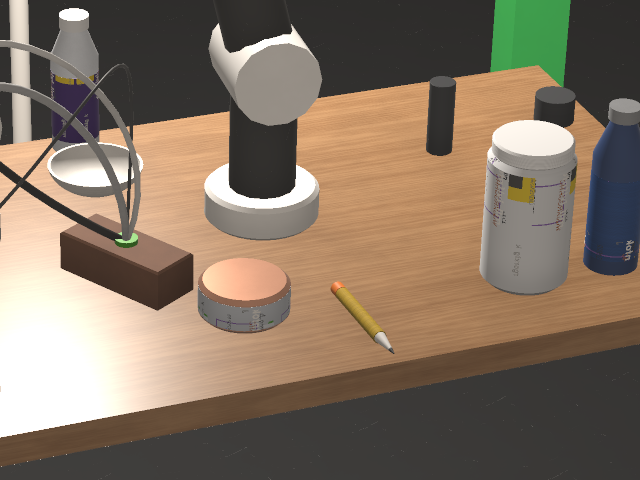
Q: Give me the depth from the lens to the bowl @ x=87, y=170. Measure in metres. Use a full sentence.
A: The bowl @ x=87, y=170 has a depth from the camera of 2.65 meters.
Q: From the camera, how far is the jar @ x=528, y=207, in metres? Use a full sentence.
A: From the viewpoint of this photo, the jar @ x=528, y=207 is 2.41 meters away.
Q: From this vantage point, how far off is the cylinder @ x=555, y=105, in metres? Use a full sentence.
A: The camera is separated from the cylinder @ x=555, y=105 by 2.76 meters.
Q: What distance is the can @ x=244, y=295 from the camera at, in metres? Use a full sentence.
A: Relative to the camera, the can @ x=244, y=295 sits at a depth of 2.38 meters.
